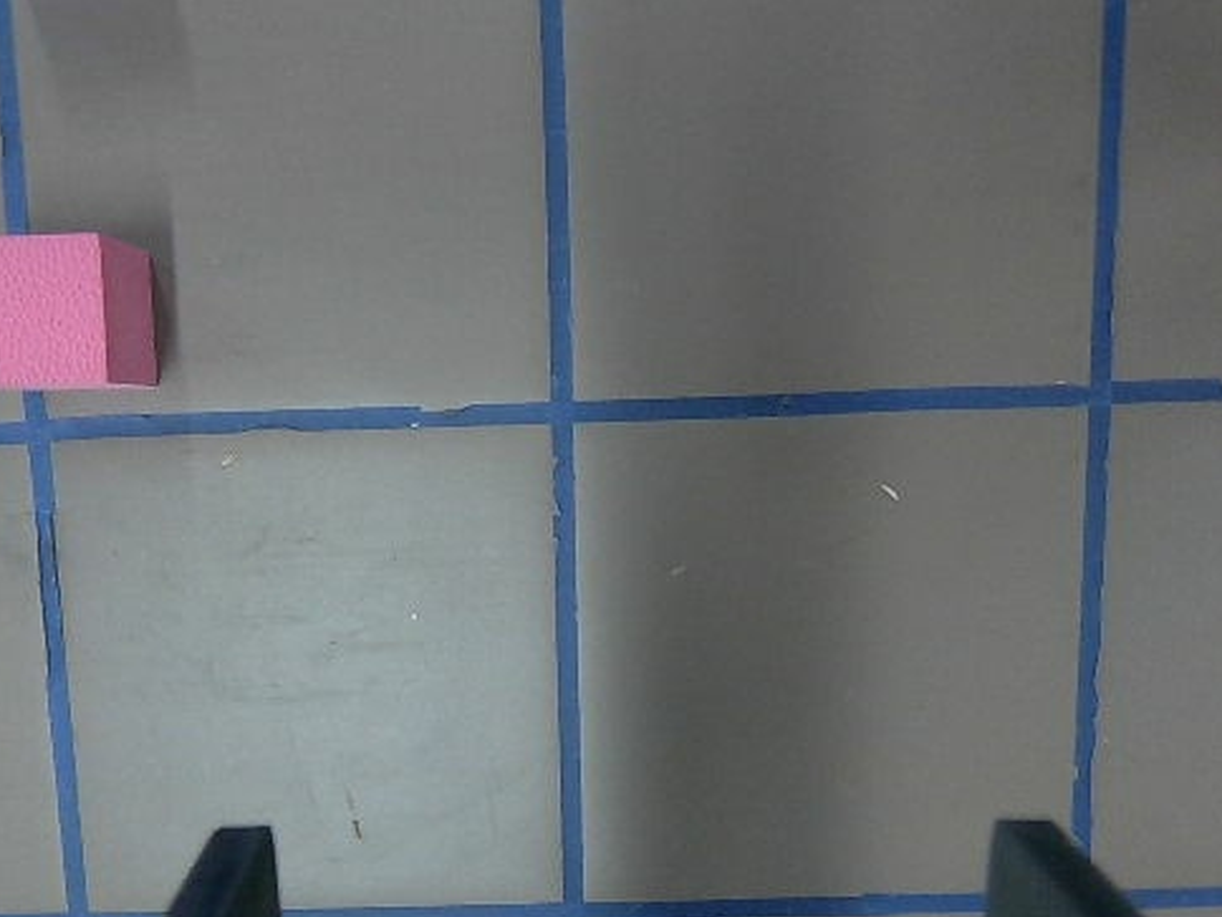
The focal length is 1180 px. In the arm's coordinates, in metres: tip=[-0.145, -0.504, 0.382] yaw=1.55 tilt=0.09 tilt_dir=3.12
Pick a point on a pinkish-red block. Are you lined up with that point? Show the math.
Pinkish-red block: at (56, 309)
Spot straight below the gripper: (591, 540)
Error right in the image ~ -0.212 m
Error up in the image ~ 0.103 m
Image right, in the arm's axes = (cos(yaw), sin(yaw)) = (cos(1.55), sin(1.55)) = (0.021, 1.000)
Image up, in the arm's axes = (-sin(yaw), cos(yaw)) = (-1.000, 0.021)
Move = error right * image right + error up * image up = -0.212 * (0.021, 1.000) + 0.103 * (-1.000, 0.021) = (-0.107, -0.210) m
Target = tip + move = (-0.145, -0.504) + (-0.107, -0.210) = (-0.252, -0.714) m
Distance to move = sqrt((-0.107)**2 + (-0.210)**2) = 0.236 m
Lined up (within 0.02 m)? 0.236 >= 0.02, so no
